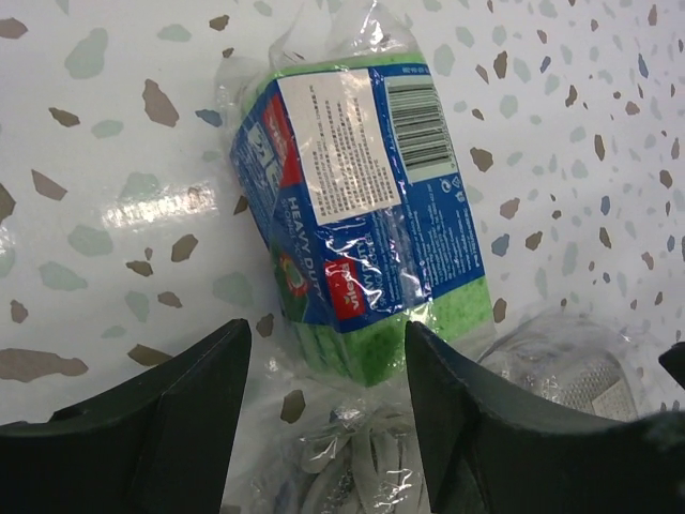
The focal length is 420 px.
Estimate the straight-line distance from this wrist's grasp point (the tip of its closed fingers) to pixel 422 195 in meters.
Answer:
0.062

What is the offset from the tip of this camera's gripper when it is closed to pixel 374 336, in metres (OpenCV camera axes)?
(0.017, 0.003, 0.001)

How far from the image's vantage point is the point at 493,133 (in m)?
0.271

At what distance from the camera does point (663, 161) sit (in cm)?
36.7

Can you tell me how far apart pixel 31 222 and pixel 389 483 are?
171 mm

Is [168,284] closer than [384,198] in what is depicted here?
No

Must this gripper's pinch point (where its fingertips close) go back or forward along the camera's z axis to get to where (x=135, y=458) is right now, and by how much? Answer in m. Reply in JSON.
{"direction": "back", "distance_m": 0.080}

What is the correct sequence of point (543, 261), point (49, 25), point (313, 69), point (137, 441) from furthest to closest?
point (543, 261) > point (49, 25) > point (313, 69) > point (137, 441)

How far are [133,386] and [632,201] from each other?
385mm

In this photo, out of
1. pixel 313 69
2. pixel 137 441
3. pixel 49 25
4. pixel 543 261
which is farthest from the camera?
pixel 543 261

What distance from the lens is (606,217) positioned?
1.064 feet

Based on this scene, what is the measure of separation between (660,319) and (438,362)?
35.4 cm

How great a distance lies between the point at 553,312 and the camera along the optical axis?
0.292 meters

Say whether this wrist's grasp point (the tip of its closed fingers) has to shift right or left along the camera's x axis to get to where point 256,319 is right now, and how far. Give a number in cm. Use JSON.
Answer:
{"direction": "left", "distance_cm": 3.5}

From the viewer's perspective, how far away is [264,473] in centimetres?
19.4

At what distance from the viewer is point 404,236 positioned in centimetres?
15.5

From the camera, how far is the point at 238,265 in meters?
0.192

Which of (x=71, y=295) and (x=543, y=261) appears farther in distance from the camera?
(x=543, y=261)

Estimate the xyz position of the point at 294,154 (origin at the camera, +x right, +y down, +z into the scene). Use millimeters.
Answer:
(-18, -35, 137)

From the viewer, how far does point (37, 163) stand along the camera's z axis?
15.8 cm

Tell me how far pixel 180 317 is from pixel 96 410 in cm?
11.0

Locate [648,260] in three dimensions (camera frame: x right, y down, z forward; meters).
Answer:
(0.253, 0.000, 0.350)

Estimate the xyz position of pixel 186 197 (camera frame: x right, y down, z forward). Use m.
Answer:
(-0.071, -0.028, 0.182)

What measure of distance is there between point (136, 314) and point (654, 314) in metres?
0.392

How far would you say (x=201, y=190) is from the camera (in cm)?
18.5

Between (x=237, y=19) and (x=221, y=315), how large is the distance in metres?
0.139
